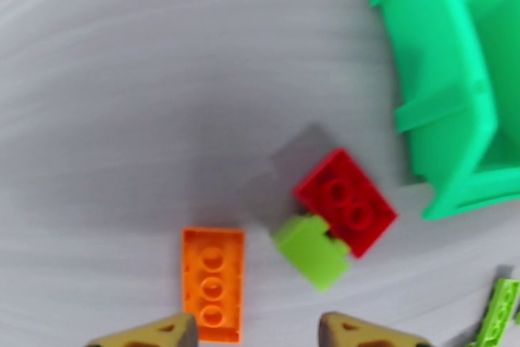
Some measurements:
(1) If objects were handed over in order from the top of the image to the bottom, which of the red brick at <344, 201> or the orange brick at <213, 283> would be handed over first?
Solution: the red brick
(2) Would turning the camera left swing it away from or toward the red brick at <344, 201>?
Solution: away from
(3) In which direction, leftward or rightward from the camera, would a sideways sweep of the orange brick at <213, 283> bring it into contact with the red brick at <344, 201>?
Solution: rightward
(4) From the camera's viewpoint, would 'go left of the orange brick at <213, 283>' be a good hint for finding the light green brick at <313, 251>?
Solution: no
